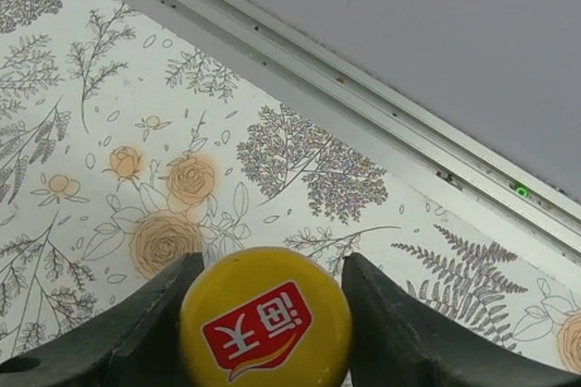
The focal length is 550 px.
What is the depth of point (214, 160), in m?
0.317
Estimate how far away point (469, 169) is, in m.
0.350
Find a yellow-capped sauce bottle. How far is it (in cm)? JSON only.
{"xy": [266, 325], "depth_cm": 11.0}
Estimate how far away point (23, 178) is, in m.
0.306
